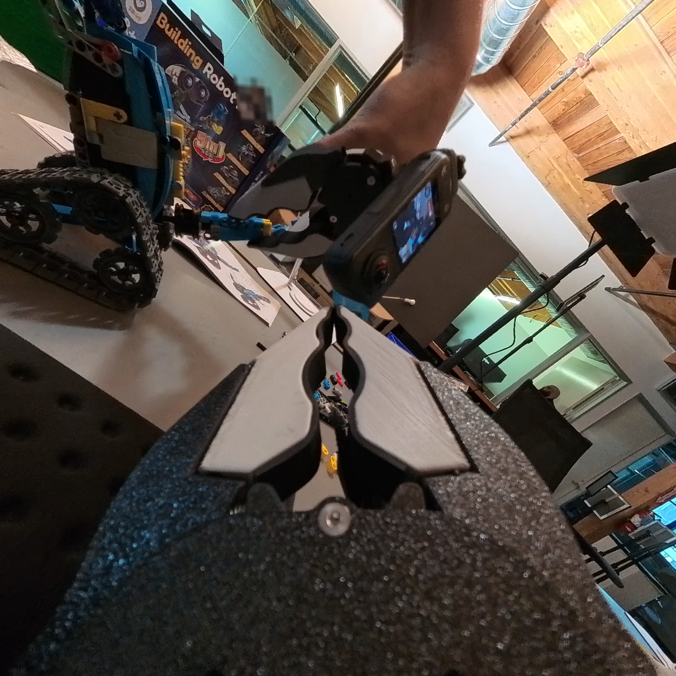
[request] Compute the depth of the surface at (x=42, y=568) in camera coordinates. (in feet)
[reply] 0.3 feet.
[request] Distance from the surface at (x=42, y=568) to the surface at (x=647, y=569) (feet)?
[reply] 18.6 feet.
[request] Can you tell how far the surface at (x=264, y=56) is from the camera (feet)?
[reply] 11.4 feet.
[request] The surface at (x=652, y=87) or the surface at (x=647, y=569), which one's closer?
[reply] The surface at (x=652, y=87).
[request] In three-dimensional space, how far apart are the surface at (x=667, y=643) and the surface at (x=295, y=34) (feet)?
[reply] 29.8 feet.
